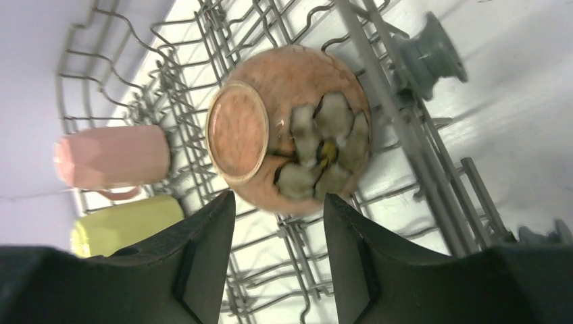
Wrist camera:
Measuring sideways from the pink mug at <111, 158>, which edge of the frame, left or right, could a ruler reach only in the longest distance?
Right.
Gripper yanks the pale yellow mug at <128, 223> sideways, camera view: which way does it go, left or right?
Right.
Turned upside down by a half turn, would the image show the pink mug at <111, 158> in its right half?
Yes.
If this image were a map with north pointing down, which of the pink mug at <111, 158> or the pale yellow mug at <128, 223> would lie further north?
The pale yellow mug.
